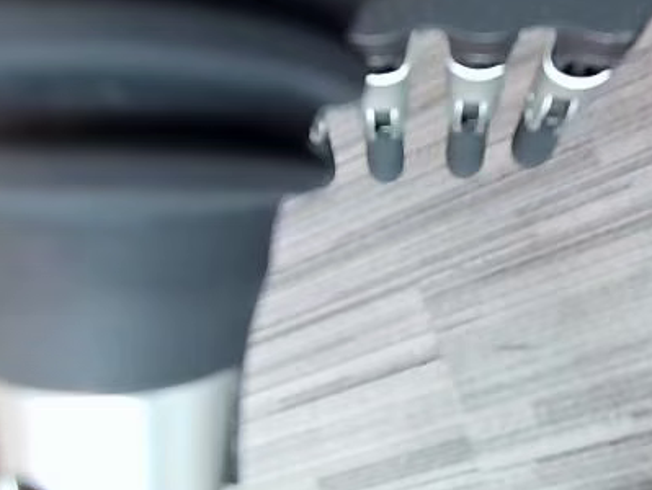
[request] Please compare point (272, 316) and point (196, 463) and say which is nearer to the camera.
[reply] point (196, 463)
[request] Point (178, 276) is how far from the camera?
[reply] 6.6 cm
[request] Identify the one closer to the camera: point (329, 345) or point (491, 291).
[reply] point (491, 291)
